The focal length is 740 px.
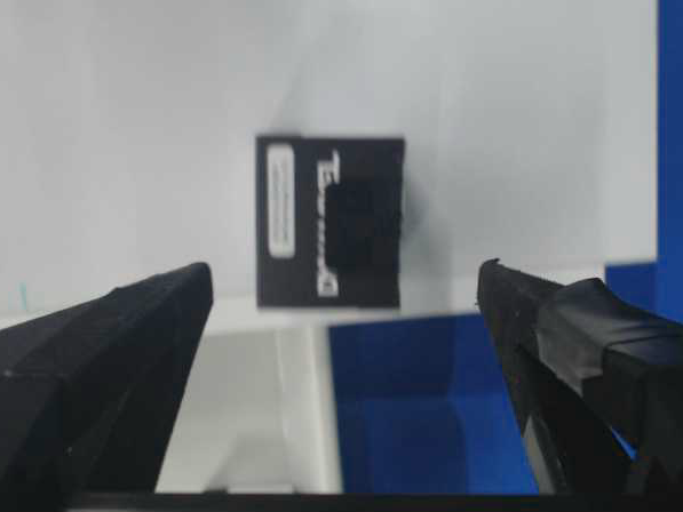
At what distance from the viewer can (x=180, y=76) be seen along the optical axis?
0.915ft

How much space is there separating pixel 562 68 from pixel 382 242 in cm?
10.9

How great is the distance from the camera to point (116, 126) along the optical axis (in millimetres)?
281

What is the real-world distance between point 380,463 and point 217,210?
18.7 centimetres

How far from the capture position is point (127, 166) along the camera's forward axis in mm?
284

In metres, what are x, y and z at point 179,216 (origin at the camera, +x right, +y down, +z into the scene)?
(-0.063, -0.015, 0.289)

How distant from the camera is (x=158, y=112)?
0.922 feet

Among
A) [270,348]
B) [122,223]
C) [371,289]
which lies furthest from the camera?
[270,348]

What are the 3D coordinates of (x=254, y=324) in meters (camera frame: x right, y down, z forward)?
(-0.035, 0.027, 0.299)

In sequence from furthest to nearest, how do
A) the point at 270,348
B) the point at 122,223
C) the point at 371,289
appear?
the point at 270,348 → the point at 122,223 → the point at 371,289

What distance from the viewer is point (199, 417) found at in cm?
38.9

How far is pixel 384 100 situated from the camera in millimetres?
285

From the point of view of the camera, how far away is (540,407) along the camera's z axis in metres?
0.14

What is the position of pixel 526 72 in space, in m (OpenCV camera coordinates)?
(0.071, -0.070, 0.287)

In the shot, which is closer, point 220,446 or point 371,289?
point 371,289

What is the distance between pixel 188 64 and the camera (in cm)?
27.8

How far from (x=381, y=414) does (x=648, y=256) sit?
16.4 cm

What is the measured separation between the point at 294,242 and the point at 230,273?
0.204 feet

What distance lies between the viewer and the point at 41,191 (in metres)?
0.28

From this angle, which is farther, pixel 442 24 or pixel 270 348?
pixel 270 348

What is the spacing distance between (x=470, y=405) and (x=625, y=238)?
0.14 metres

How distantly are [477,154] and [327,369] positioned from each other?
5.03 inches
